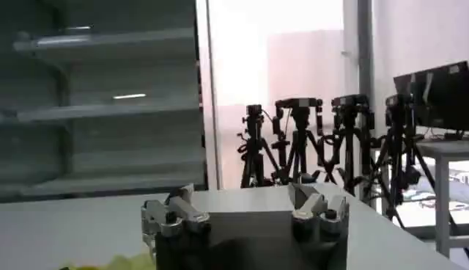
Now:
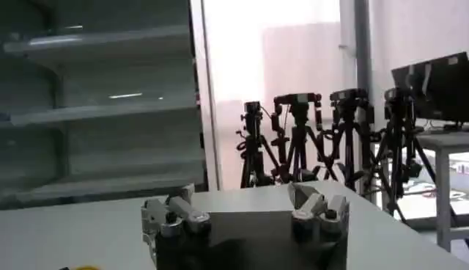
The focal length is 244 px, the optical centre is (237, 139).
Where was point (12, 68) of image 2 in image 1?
[21, 66]
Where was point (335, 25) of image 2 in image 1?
[339, 32]
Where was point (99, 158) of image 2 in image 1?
[101, 156]
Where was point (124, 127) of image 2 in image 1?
[128, 126]
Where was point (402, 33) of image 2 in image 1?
[405, 41]
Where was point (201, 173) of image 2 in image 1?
[201, 174]
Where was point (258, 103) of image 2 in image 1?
[259, 106]
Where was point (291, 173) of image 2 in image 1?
[291, 176]
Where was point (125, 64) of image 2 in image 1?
[130, 65]
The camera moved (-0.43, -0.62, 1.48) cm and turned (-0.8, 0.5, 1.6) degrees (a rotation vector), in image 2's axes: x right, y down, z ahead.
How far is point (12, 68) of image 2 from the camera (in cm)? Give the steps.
Same point in image 1: (21, 66)
Lens distortion: small
Without the rotation = (21, 66) rotated by (0.8, -0.5, -1.6) degrees = (14, 68)
Parallax in x = 14 - 12 = 2 px, too small to triangulate
Depth by eye ≈ 120.3 cm
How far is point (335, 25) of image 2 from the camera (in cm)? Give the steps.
Same point in image 1: (339, 32)
Lens distortion: small
Without the rotation = (339, 32) rotated by (0.8, -0.5, -1.6) degrees = (334, 26)
Parallax in x = 334 - 335 = -1 px, too small to triangulate
Depth by eye ≈ 169.0 cm
